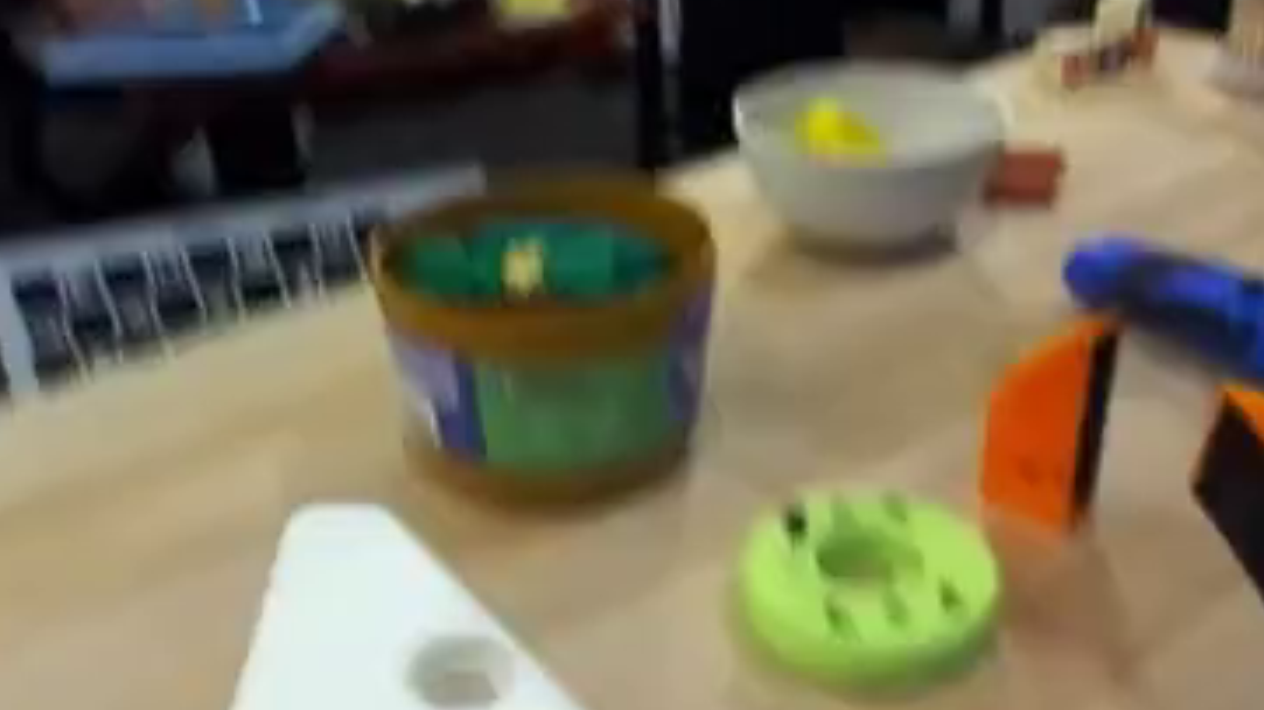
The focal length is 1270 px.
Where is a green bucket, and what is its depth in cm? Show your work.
Position in the image: (551, 351)
Opposite edges: (401, 382), (711, 296)
Apparent size = sqrt((711 - 401)**2 + (382 - 296)**2) = 322 px
Real size ~ 12.5 cm
Distance = focal length * real size / apparent size = 1270 * 12.5 / 322 = 49.3 cm
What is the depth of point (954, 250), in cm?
70.8
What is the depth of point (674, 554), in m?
0.485
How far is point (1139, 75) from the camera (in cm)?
96.3
